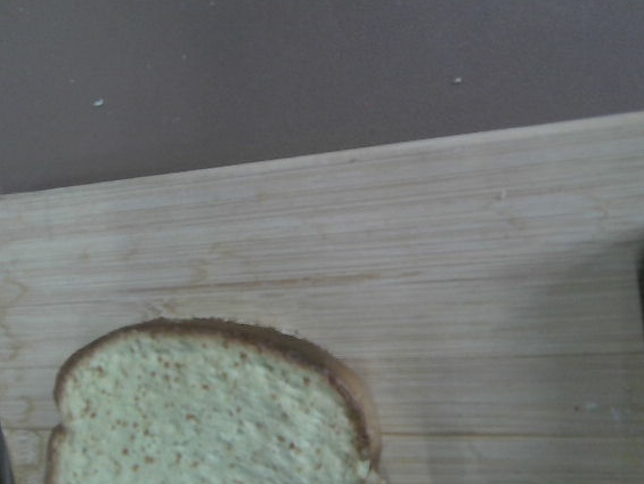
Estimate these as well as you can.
**Question:** Find the distance between the slice at (203, 425) and the camera. [inches] Round it. Spell it out.
**Answer:** six inches

**Question:** How far is the spot at (549, 368) from me, looking through this camera in inches? Round it. Spell it out.
**Answer:** six inches

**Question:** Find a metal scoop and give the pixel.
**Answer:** no metal scoop in this image

